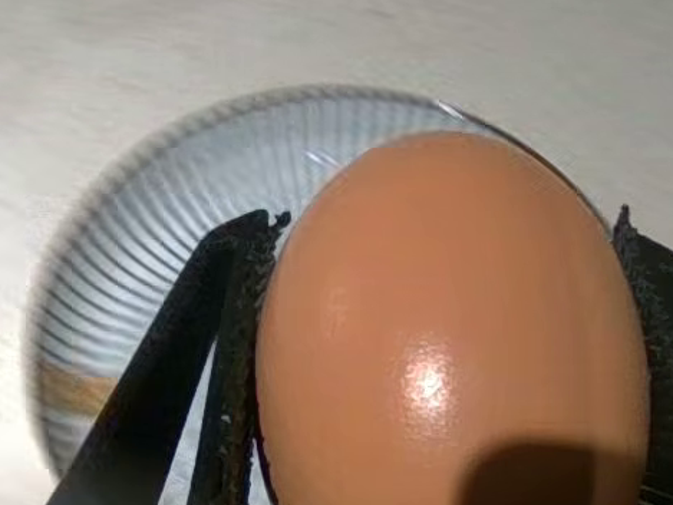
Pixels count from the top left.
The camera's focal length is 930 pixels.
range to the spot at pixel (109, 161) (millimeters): 331
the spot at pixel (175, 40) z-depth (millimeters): 364
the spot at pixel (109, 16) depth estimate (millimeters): 370
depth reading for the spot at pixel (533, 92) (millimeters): 353
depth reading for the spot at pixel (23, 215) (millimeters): 317
